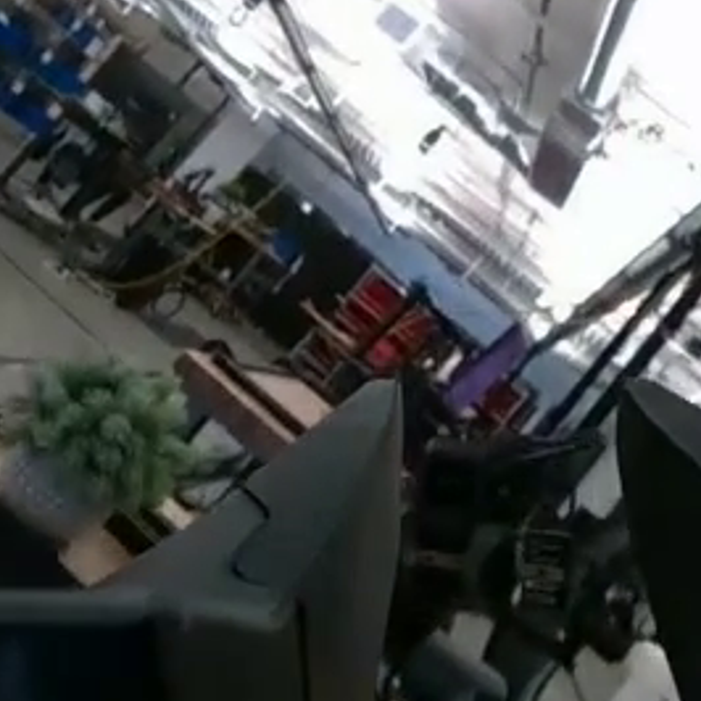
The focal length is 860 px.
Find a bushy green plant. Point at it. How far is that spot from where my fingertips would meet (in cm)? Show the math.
Where the fingertips would meet: at (522, 423), depth: about 11.0 cm
Bushy green plant: at (101, 412), depth: about 64.5 cm
Forward = object depth - fingertip depth = 64.5 - 11.0 = 53.5 cm
Right of the fingertips: about -27.0 cm
Down from the fingertips: about 8.6 cm
Total distance = sqrt(forward^2 + right^2 + down^2) = sqrt(53.5^2 + (-27.0)^2 + 8.6^2) = 60.5 cm
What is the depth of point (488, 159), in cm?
581.7
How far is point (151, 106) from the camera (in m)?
5.683
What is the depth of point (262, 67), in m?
5.720
